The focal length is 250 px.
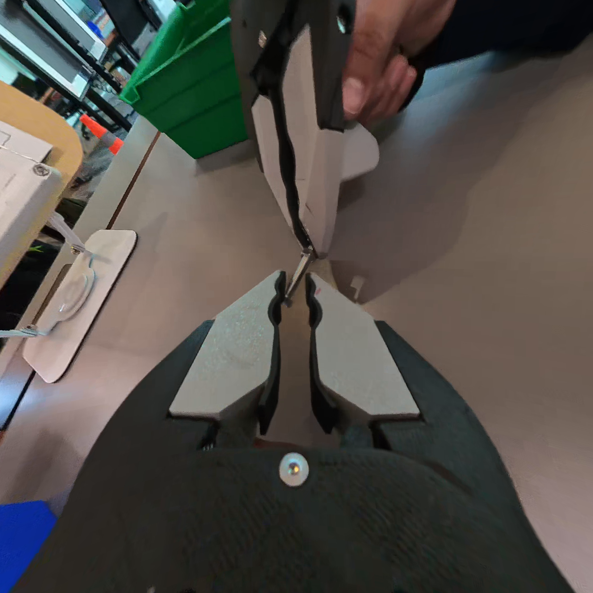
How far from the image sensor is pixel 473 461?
2.16 inches

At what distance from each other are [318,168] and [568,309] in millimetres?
139

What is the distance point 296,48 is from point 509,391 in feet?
0.615

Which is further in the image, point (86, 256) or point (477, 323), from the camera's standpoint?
point (86, 256)

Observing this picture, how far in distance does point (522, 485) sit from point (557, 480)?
12 millimetres

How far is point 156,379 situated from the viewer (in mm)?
72

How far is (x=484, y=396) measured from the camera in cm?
12.2

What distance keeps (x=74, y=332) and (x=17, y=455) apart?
0.147 meters

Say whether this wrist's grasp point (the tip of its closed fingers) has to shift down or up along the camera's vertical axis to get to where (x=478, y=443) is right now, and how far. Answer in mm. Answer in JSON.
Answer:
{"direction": "down", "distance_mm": 49}

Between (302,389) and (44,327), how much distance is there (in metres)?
0.443

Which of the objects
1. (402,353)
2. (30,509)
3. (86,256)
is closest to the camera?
(402,353)

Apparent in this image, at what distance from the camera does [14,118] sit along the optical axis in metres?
0.255

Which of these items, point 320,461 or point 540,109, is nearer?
point 320,461

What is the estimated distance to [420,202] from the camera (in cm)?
17.8

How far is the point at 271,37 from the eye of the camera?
12.1 cm

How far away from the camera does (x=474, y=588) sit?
0.037 m

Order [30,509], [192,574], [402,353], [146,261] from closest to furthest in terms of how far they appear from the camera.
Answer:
[192,574] < [402,353] < [30,509] < [146,261]

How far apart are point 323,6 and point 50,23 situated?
904 mm

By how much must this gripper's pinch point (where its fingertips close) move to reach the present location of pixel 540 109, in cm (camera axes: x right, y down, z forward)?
(16.1, -10.8, 1.1)

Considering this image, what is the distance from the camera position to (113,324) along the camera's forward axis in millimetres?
304

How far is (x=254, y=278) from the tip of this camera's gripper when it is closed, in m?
0.081

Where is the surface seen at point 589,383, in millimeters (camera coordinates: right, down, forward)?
(126, 38, 108)

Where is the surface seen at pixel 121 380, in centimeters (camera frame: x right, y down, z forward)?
(-18.0, 8.7, 25.6)

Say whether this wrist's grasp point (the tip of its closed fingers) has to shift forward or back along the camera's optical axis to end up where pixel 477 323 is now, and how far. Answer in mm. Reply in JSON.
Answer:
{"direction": "back", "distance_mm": 18}

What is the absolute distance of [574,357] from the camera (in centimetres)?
11.3

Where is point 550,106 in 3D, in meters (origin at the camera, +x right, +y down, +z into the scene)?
(0.165, -0.123, 0.162)
